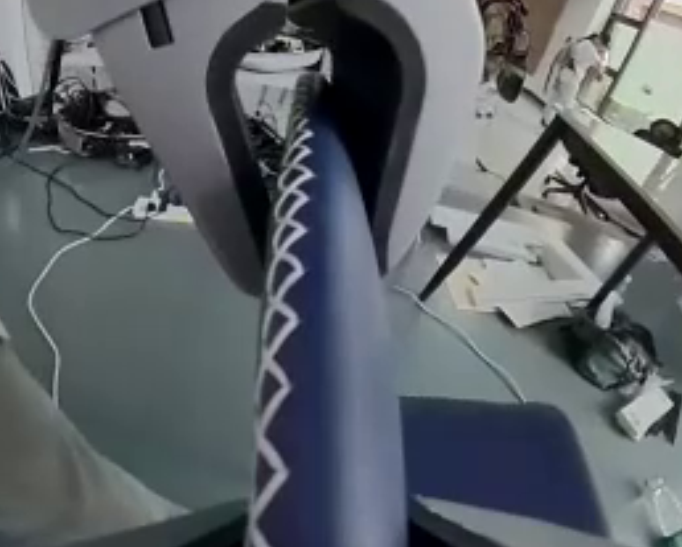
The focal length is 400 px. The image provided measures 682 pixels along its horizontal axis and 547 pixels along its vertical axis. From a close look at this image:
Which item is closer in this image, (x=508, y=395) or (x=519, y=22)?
(x=508, y=395)

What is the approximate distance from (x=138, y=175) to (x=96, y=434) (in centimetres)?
110.3

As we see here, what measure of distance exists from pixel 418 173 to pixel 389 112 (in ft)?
0.065

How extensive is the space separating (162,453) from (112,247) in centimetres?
73.5

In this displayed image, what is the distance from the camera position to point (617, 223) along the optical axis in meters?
3.063

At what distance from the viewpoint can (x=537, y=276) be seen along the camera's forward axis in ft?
5.268

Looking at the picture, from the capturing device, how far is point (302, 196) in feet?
0.357

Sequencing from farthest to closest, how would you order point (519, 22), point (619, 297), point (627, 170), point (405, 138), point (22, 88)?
point (519, 22), point (22, 88), point (619, 297), point (627, 170), point (405, 138)

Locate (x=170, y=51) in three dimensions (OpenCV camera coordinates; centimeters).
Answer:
(-4.0, -5.3, 8.4)

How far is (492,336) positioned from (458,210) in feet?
2.707

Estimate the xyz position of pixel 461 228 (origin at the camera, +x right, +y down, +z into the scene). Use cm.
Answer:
(54.4, -20.7, 176.6)

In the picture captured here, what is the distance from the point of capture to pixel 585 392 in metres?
1.213

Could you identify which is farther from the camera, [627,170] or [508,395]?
[508,395]

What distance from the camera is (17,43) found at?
152.6cm

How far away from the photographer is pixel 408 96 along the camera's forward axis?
105 millimetres

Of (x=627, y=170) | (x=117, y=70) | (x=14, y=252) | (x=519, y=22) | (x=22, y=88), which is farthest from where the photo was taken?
(x=519, y=22)

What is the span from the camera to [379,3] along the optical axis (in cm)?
9.0

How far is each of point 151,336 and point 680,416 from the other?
1916mm

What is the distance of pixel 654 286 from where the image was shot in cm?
196.6

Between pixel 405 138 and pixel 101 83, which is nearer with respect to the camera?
pixel 405 138

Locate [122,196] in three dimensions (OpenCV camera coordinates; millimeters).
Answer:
(-835, -302, 1416)

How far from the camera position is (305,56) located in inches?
66.95

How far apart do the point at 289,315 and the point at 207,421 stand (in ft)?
3.046
